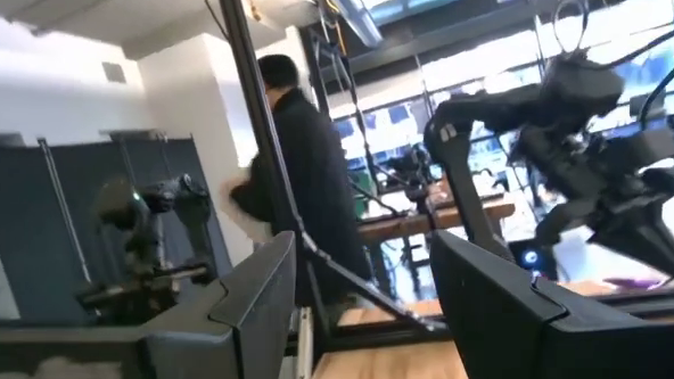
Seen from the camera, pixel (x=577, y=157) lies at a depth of 39 centimeters.
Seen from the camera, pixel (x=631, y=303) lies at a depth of 66 centimeters.
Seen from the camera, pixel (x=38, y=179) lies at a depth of 215 centimeters.
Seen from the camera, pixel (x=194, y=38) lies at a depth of 373 centimeters.
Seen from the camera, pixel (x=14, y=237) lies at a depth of 193 centimeters.
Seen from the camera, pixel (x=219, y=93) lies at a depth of 367 centimeters.
